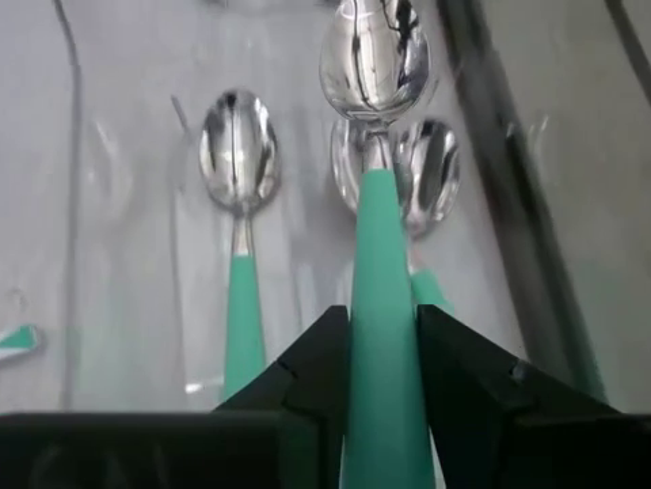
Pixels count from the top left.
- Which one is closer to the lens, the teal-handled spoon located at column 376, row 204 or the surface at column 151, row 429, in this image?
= surface at column 151, row 429
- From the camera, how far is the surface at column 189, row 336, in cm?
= 19.3
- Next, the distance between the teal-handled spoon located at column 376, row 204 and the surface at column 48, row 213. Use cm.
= 17.3
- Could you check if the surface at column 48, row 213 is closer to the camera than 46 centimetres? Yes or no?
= Yes
